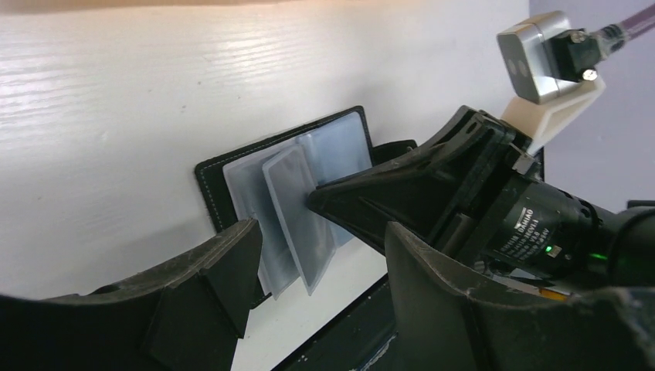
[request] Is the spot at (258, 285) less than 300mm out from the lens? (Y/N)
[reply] Y.
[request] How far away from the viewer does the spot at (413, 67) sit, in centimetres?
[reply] It's roughly 35.0cm from the lens.
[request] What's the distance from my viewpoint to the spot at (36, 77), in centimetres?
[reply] Close to 14.4cm.
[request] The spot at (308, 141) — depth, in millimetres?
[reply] Roughly 246mm from the viewpoint.
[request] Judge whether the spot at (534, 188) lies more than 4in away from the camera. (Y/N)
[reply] Y.
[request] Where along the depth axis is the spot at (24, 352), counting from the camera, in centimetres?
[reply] 4.1cm or so.
